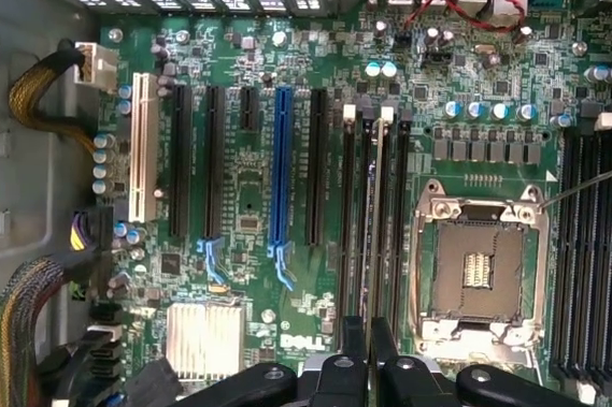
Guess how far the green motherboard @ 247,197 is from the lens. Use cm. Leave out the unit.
25.4
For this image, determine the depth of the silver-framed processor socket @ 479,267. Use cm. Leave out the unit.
24.4
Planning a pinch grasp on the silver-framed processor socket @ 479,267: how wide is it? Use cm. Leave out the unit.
7.8
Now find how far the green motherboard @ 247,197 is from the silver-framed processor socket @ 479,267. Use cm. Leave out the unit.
14.2
